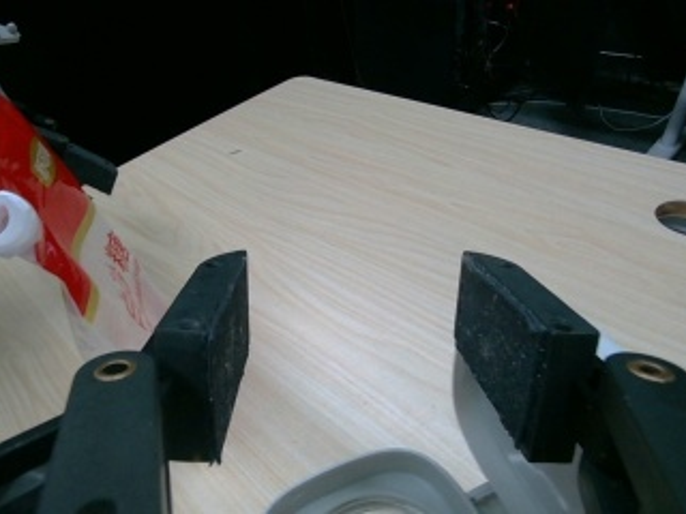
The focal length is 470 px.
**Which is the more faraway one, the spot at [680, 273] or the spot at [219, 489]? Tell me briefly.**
The spot at [680, 273] is more distant.

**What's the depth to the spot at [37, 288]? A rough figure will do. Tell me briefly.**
It's about 41 centimeters away.

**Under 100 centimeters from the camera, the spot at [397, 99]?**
Yes

